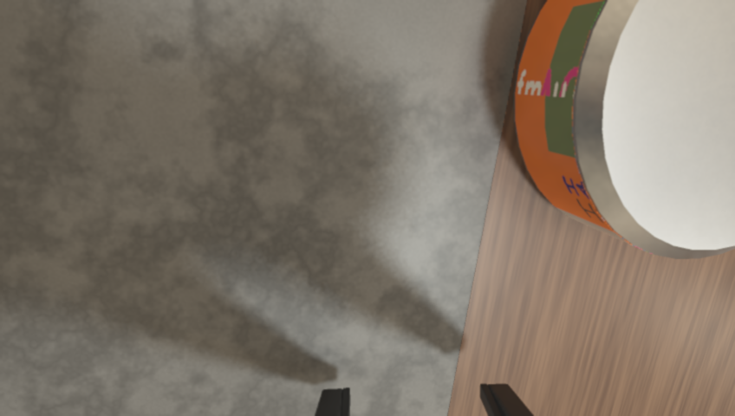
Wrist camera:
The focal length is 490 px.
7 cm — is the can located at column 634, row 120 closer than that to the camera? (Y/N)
N

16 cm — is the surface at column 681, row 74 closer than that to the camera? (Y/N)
Y

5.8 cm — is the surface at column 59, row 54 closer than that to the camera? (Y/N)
N

